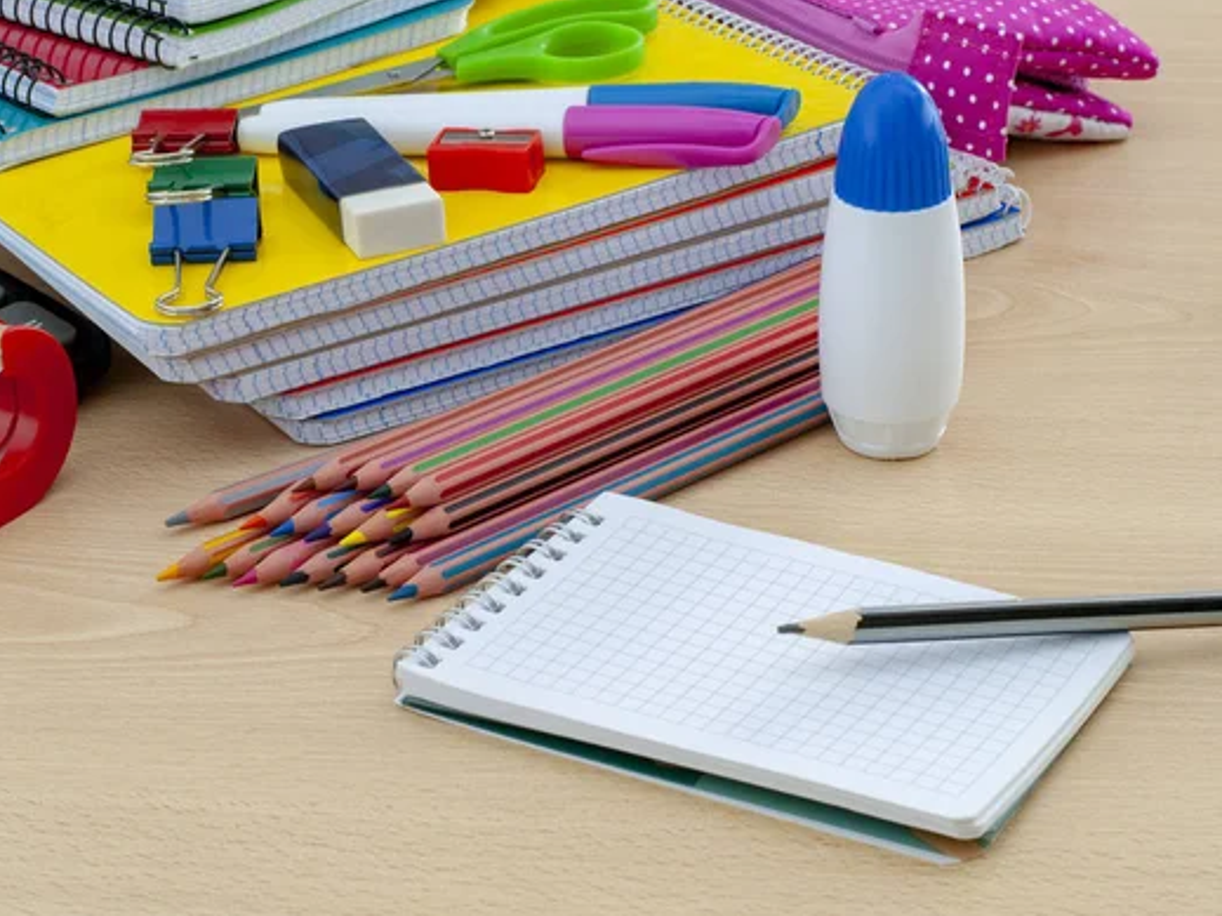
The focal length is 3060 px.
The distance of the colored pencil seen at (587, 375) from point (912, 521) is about 8.4 centimetres.
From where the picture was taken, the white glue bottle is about 66.6 centimetres away.
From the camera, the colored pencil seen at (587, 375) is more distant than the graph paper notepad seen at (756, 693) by 10.1 centimetres.
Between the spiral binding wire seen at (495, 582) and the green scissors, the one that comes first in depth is the spiral binding wire.
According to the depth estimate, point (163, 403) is 73.5 centimetres from the camera.
